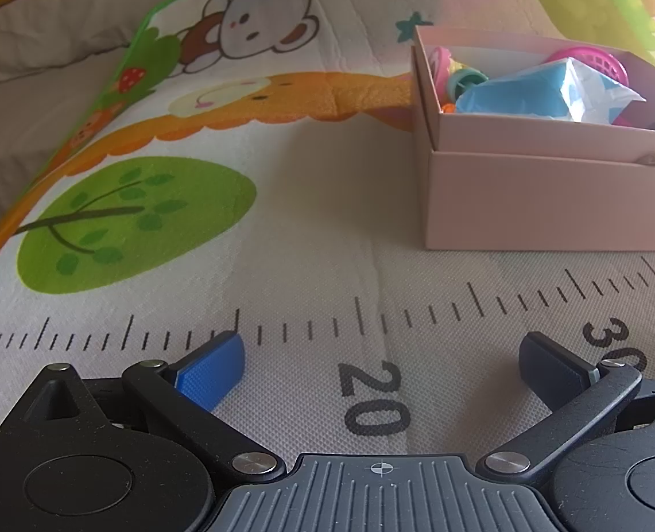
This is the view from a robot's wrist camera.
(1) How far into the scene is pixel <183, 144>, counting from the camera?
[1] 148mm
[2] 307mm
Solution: 2
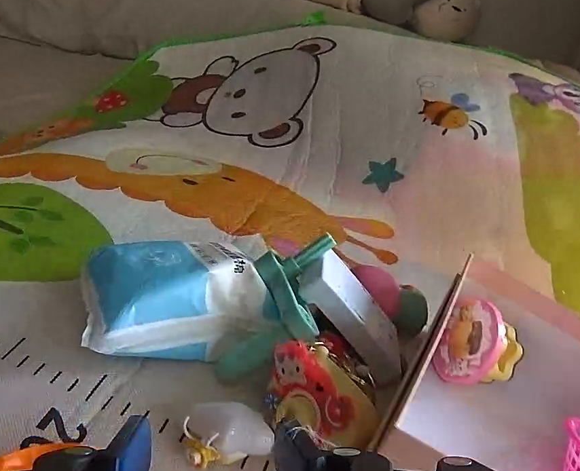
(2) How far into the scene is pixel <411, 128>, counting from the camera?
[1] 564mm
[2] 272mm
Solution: 1
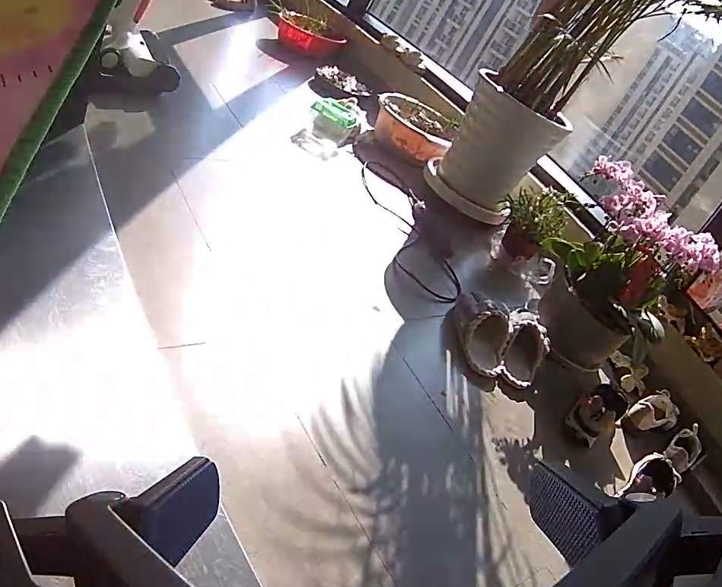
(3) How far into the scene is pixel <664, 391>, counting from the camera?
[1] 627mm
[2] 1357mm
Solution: 2
